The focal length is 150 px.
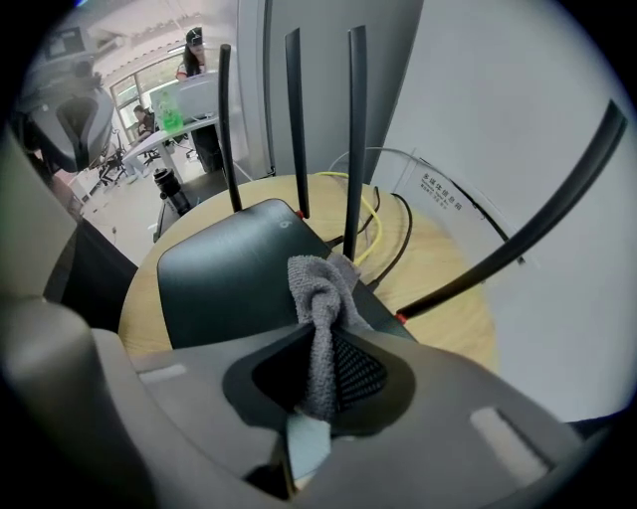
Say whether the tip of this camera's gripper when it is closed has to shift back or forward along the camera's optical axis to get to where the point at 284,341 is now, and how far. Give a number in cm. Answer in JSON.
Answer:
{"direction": "back", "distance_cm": 3.2}

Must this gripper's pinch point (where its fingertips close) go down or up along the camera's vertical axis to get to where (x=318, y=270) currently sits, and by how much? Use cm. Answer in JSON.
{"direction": "up", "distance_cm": 3.8}

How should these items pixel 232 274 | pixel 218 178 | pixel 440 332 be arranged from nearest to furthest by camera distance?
pixel 232 274 → pixel 440 332 → pixel 218 178

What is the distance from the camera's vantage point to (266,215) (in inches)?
6.69

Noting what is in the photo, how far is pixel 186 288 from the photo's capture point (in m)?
0.113

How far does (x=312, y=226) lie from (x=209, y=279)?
0.505 ft

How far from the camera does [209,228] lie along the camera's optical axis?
0.153m

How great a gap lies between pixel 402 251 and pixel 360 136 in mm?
161

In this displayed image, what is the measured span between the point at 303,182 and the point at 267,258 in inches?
3.61

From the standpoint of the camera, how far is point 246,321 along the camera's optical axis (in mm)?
106

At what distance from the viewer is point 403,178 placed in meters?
0.315

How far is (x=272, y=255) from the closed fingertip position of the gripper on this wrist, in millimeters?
71

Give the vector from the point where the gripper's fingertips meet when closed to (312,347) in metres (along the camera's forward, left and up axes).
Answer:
(-0.015, -0.002, -0.012)

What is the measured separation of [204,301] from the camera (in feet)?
0.359

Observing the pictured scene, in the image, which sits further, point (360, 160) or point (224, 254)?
point (224, 254)

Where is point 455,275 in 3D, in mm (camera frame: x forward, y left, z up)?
(200, -227, -40)

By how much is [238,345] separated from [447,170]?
38.8 cm

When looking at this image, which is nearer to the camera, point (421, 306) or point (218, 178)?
point (421, 306)

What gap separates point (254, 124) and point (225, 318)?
0.336m

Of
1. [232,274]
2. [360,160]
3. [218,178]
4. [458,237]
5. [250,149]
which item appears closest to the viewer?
[360,160]

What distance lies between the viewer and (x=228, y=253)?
0.138m

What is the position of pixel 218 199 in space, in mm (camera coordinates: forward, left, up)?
(245, 192, 100)

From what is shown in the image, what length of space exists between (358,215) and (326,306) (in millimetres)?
79

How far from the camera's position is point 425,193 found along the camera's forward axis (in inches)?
10.85

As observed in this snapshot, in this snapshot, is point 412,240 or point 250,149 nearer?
point 412,240

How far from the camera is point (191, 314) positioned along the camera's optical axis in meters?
0.101

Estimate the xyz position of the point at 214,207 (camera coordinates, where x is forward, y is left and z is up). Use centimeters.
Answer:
(23.4, 19.0, 8.1)
